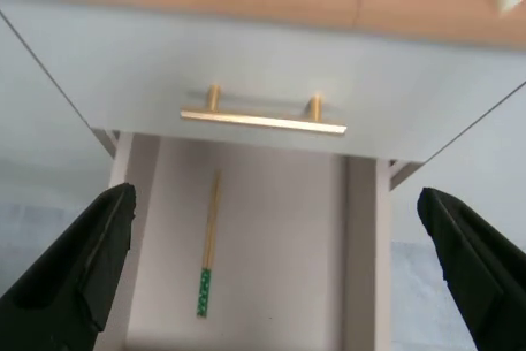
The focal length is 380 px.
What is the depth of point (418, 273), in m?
0.954
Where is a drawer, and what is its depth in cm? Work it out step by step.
Position in the image: (134, 61)
Edge pixels: (39, 59), (487, 110)
Apparent size = √((487 − 39)² + (110 − 59)²) = 451 px
Physical size ≈ 41.6 cm
Depth = focal length × physical size / apparent size = 380 × 41.6 / 451 = 35.1 cm
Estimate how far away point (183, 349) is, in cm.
55.0
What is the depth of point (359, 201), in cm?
55.1
